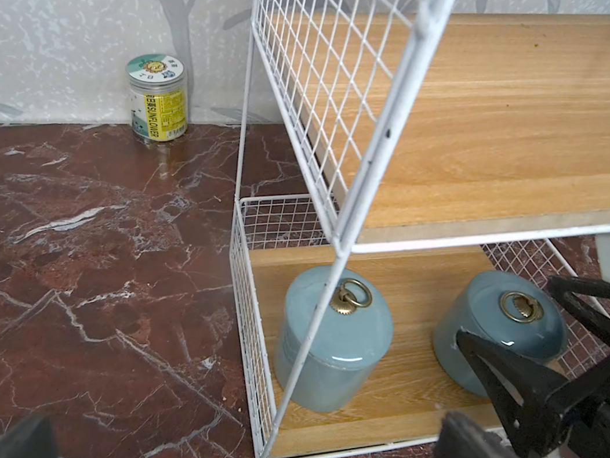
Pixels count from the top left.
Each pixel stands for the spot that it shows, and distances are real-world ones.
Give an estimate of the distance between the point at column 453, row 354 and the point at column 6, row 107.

About 640 mm

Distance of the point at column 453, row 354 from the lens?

About 370 mm

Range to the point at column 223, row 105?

About 606 mm

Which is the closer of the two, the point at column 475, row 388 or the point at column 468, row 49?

The point at column 468, row 49

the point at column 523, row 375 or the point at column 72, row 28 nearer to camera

The point at column 523, row 375

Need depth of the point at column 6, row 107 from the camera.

About 504 mm

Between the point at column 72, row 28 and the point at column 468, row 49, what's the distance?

About 483 mm

